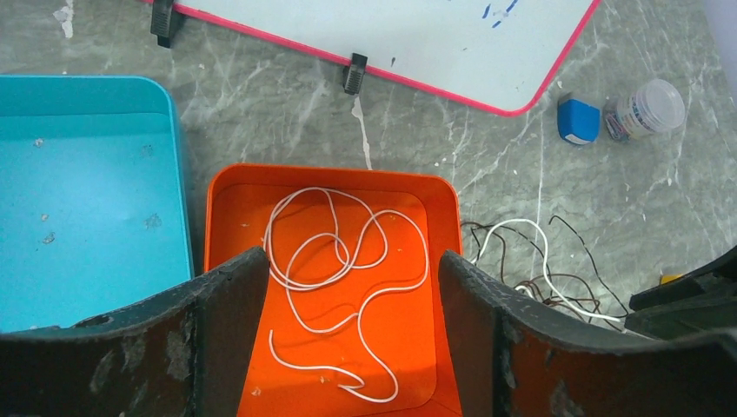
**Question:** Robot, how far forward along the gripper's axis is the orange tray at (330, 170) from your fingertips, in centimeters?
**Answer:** 10.9

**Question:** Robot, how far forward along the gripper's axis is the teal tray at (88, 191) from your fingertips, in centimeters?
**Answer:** 9.5

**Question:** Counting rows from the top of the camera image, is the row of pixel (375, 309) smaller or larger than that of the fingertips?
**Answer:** larger

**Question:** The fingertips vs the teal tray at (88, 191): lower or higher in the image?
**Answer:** lower

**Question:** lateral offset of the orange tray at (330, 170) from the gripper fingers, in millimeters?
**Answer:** 21 left

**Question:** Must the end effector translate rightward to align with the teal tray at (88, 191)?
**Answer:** no

